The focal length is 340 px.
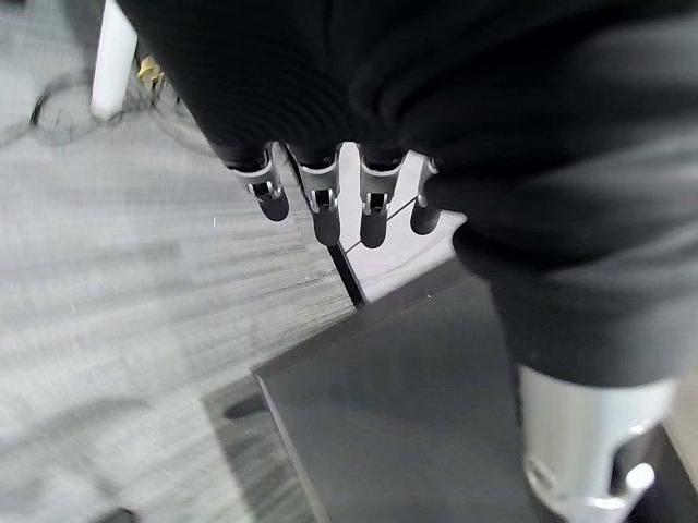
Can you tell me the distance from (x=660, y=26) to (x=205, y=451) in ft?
2.252

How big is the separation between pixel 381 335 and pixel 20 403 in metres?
0.514

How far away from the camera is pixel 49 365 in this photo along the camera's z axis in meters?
0.487

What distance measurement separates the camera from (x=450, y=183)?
0.063 m

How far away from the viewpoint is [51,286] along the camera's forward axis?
522 millimetres

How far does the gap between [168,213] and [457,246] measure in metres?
0.741

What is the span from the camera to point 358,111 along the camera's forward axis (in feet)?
0.204

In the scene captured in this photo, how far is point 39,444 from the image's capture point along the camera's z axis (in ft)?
1.481

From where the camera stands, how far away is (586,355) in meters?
0.063

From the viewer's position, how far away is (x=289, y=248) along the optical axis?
850 millimetres

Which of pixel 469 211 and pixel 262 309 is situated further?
pixel 262 309

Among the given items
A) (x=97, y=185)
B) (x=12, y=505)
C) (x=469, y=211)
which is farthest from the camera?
(x=97, y=185)

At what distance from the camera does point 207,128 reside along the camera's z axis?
76 millimetres

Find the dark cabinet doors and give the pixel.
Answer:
(414, 436)

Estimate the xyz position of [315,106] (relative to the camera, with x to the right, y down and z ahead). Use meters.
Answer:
(-0.007, -0.033, 0.063)

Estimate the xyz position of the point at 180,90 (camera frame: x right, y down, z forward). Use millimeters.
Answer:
(-34, -38, 66)

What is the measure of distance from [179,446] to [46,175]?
1.674 feet

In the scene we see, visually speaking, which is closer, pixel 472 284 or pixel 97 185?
pixel 472 284
